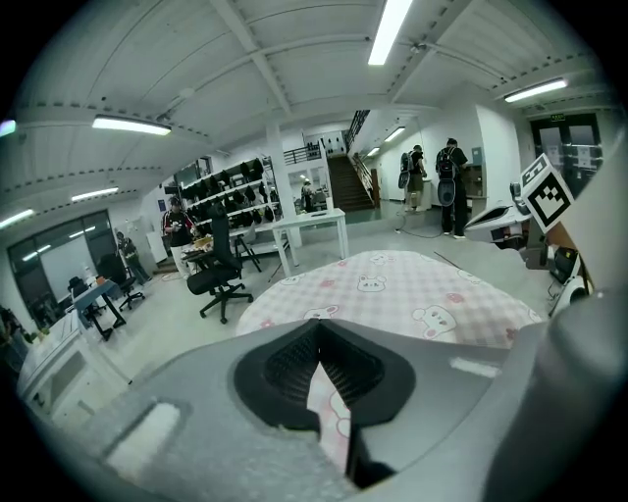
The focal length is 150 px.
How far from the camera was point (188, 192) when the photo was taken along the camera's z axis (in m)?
2.391

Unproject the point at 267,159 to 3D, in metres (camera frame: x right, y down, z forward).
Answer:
(-0.921, -1.686, 2.451)

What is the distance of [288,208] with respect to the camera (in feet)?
9.583

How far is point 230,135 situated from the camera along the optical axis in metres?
2.413

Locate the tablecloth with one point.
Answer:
[330,418]

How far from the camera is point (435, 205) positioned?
10.649 ft

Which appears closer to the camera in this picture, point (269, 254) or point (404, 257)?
point (404, 257)

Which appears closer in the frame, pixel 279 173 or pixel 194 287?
pixel 194 287

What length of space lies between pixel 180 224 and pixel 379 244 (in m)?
3.798

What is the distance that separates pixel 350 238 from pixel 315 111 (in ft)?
8.683

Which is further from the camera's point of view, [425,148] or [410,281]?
[425,148]

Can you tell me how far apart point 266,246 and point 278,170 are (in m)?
1.538

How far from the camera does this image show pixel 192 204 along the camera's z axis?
8.081 feet

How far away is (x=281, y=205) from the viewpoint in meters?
2.850

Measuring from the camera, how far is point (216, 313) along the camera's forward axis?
1418 millimetres

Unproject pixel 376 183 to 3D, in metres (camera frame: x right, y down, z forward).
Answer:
(1.848, -2.043, 4.220)

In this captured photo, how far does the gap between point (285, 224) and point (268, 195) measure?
3.685ft

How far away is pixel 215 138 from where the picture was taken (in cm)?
241.0
